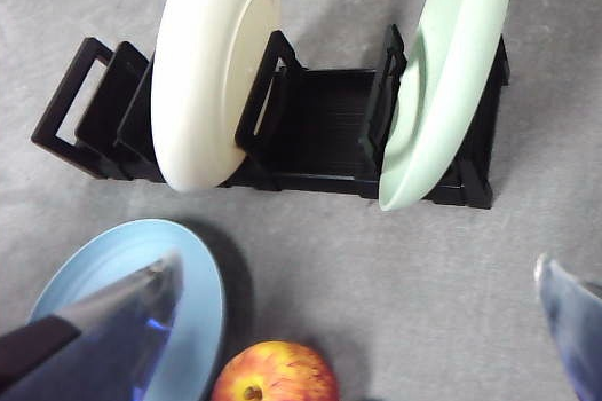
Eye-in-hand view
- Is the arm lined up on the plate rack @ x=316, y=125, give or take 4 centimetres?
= no
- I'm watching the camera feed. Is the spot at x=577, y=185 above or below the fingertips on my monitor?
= above
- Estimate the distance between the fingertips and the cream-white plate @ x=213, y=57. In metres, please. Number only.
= 0.22
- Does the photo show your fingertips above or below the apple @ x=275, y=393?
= above
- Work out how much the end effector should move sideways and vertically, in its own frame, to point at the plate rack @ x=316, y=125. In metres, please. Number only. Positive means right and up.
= [-0.04, -0.06]
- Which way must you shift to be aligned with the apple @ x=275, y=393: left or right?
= left
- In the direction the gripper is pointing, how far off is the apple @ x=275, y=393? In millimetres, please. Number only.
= 113
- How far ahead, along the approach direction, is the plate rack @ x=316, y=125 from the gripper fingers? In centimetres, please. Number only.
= 32
